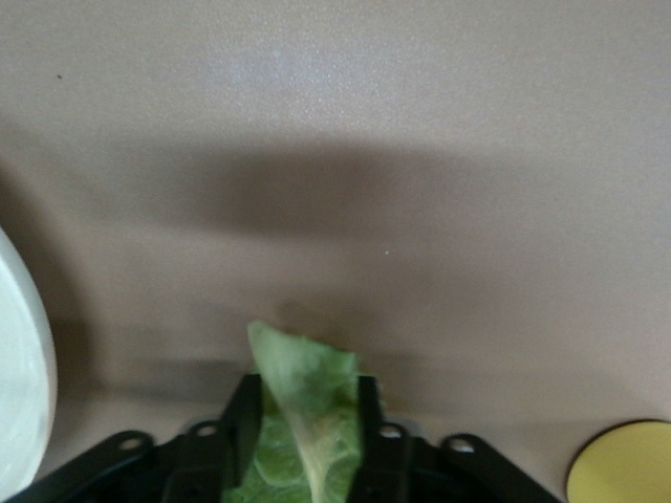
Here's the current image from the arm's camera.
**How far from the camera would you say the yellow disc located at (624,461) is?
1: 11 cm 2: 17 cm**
2

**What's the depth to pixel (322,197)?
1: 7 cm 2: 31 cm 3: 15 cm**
3

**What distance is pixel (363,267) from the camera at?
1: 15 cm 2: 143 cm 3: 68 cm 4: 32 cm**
1

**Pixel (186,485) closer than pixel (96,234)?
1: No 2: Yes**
2

